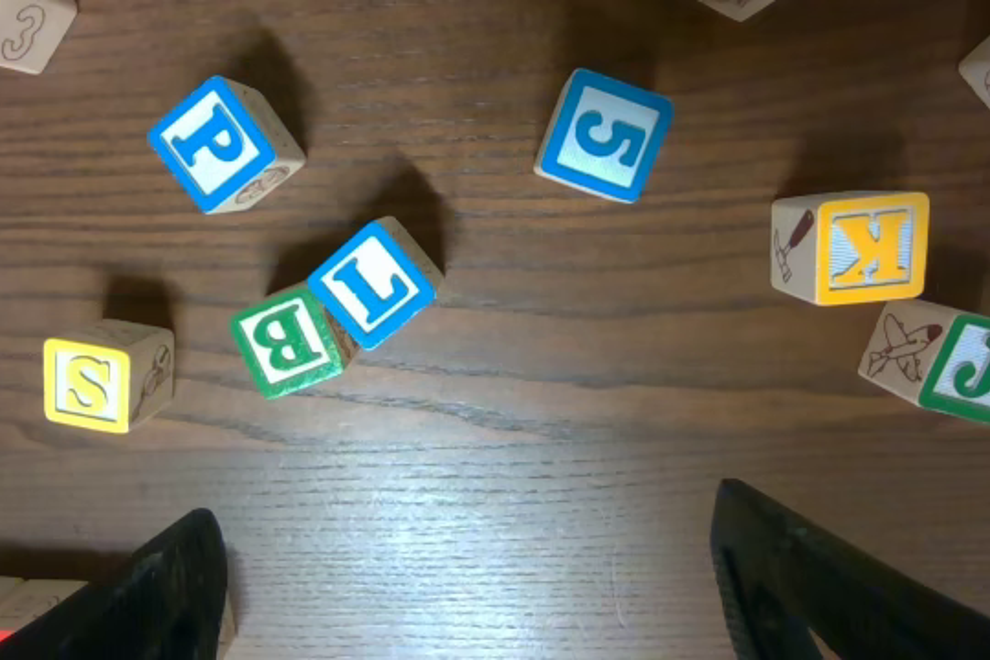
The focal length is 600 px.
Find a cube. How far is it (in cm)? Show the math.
Position in the image: (611, 118)
Edge pixels: (585, 192), (624, 83)
Apparent size = sqrt((624 - 585)^2 + (192 - 83)^2) = 116 px
Actual size: about 3.1 cm
Distance = focal length * actual size / apparent size = 600 * 3.1 / 116 = 16.0 cm
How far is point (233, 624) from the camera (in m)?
0.25
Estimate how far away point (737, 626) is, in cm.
8.8
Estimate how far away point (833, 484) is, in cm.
21.8
